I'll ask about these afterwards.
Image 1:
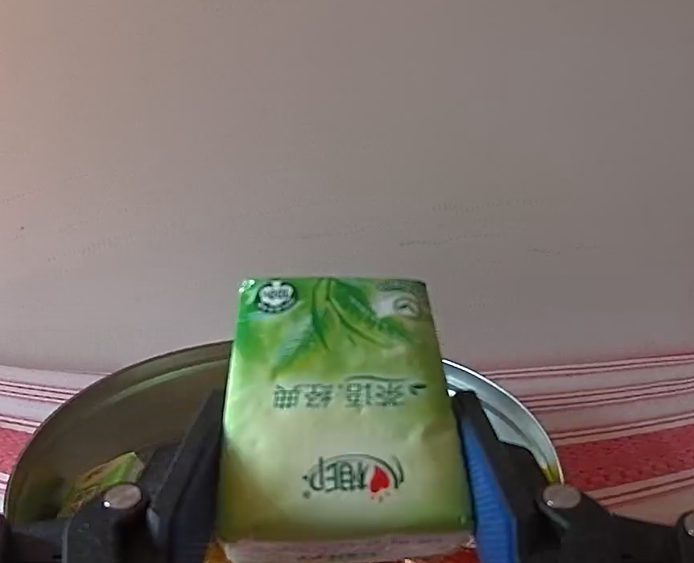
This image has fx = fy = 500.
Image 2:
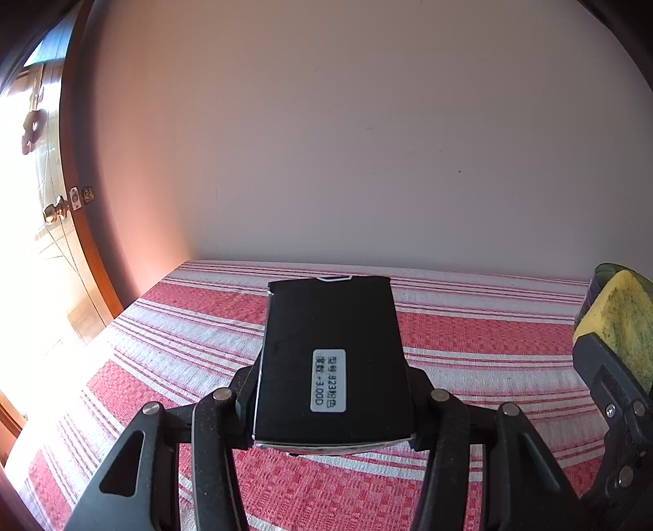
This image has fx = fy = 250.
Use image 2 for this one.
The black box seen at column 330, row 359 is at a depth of 3.1 inches.
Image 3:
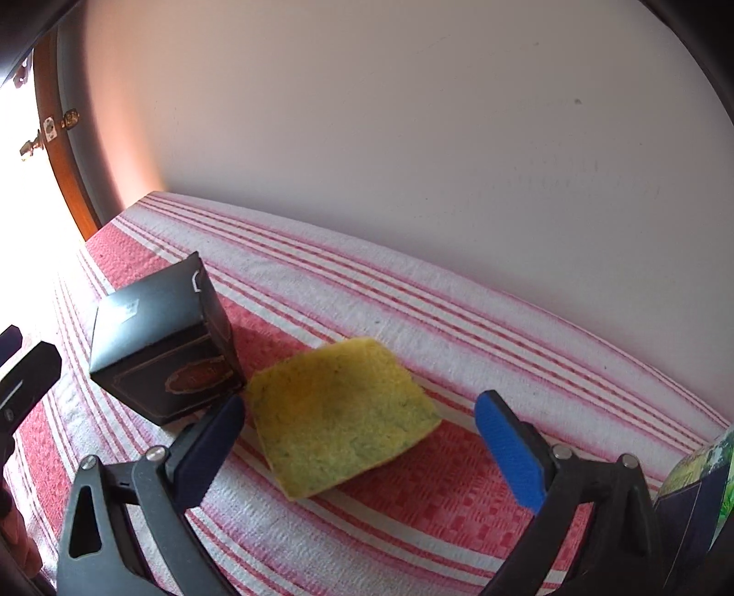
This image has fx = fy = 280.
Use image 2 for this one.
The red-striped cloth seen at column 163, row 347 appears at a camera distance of 9.1 inches.
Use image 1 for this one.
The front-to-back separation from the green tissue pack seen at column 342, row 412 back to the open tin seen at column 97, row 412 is 6.1 inches.
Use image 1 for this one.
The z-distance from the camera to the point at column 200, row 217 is 14.9 inches.
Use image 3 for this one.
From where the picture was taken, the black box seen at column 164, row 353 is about 3.3 inches away.
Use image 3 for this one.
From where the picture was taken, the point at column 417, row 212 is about 6.9 inches away.
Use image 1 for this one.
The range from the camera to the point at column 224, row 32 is 13.1 inches.
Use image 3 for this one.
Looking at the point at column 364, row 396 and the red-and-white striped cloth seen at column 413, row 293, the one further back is the red-and-white striped cloth seen at column 413, row 293.
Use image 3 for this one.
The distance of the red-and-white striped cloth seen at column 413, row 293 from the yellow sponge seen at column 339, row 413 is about 3.9 inches.
